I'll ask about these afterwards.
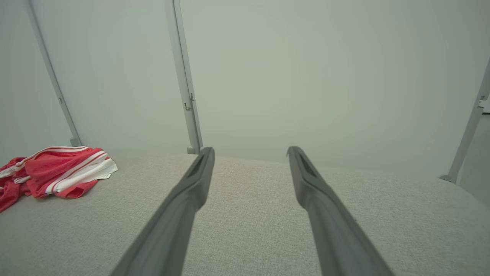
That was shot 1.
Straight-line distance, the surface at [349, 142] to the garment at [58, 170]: 77.5 centimeters.
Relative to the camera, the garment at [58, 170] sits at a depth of 38.3 centimeters.
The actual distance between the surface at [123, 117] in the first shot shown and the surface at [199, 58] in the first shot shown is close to 55.0 centimeters.
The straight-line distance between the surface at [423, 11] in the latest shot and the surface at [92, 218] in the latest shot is 83.2 centimeters.
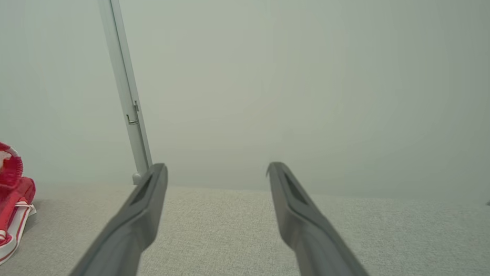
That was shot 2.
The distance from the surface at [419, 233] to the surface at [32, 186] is 58.7 centimeters.
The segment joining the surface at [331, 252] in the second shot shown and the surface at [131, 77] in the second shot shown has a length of 76.5 centimeters.
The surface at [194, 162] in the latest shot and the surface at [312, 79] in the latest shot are 38.7 centimeters apart.
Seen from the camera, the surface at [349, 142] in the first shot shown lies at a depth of 61.8 centimeters.
